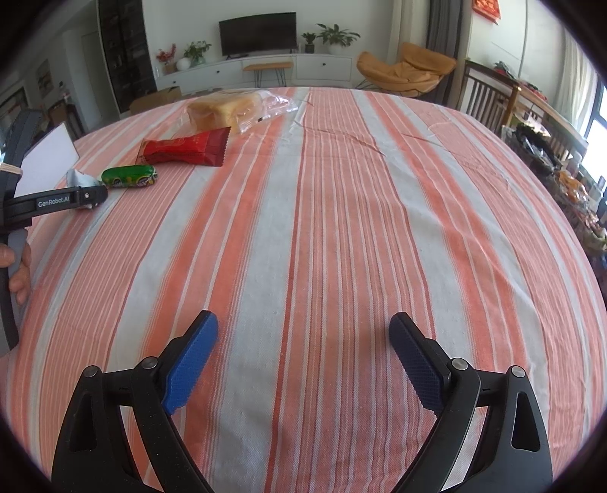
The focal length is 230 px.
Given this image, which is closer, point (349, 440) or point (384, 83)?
point (349, 440)

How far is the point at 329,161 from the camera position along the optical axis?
0.685ft

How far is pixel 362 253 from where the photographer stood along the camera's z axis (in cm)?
14.3

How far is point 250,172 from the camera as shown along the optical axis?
199 mm

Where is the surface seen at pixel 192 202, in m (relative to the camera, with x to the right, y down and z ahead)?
(-0.089, -0.040, 0.178)

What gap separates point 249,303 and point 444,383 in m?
0.10

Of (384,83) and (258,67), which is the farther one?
(258,67)

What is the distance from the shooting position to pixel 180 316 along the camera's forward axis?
0.388 ft

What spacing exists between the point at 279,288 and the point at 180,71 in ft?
10.38

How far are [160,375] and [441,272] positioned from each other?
16.0cm

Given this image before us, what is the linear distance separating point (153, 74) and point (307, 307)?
132.33 inches

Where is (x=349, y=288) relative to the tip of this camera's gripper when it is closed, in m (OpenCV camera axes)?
(0.027, -0.015, 0.000)

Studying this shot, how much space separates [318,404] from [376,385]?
0.03 meters

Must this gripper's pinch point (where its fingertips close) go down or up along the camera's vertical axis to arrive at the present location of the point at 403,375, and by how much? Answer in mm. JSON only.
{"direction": "down", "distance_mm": 26}

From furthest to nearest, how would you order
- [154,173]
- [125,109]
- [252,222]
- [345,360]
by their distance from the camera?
1. [125,109]
2. [154,173]
3. [252,222]
4. [345,360]

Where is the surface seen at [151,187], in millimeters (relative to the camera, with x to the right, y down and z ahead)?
(-150, -63, 197)

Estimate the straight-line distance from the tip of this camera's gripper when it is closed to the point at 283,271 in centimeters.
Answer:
2.7

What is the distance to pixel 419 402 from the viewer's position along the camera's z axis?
8.7 cm

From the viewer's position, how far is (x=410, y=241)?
0.486 ft

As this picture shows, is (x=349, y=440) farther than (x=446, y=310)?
No

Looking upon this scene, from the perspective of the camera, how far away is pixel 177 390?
0.06 metres

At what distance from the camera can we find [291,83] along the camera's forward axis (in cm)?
208.8

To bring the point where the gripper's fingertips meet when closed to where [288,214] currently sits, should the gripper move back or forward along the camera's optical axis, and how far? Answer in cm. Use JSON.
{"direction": "forward", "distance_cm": 3.5}

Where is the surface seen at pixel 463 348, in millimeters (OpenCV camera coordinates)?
(94, 56, 101)

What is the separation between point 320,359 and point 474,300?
10.6 centimetres

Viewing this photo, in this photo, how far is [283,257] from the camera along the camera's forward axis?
0.14 metres

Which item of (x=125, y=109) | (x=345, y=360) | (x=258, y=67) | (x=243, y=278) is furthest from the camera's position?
(x=125, y=109)
